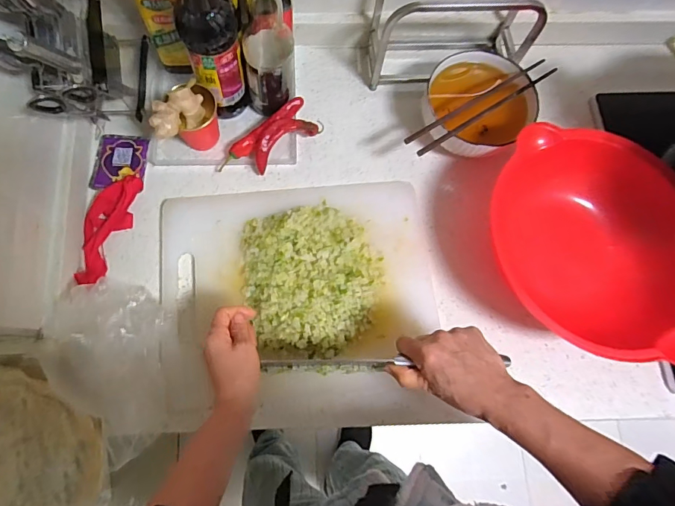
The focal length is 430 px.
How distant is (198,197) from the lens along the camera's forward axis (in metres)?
0.599

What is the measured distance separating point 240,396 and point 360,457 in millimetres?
739

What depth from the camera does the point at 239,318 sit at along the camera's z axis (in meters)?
0.488

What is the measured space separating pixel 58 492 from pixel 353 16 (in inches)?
29.65

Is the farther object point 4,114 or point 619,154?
point 619,154

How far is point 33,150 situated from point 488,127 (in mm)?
630

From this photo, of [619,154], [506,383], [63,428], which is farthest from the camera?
[619,154]

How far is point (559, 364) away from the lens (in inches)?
24.35

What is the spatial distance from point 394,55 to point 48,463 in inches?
29.85

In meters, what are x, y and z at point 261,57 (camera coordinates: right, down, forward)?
(-0.102, -0.260, 0.537)

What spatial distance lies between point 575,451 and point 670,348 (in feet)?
0.846

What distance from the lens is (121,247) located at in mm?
580

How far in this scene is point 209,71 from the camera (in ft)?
1.723

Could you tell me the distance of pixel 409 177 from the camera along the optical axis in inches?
25.25

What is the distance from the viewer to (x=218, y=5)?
45.3cm

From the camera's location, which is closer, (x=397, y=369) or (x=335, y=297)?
(x=397, y=369)

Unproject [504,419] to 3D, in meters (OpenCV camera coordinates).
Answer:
(0.149, 0.149, 0.415)

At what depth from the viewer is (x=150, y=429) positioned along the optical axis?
52.9 centimetres

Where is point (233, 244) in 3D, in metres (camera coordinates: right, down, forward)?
(-0.147, -0.014, 0.583)

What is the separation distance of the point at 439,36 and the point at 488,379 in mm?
542

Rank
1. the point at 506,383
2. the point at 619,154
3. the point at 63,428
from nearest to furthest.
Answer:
the point at 506,383
the point at 63,428
the point at 619,154

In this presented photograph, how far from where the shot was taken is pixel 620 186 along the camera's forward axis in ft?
1.982

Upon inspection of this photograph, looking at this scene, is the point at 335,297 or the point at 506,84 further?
the point at 506,84
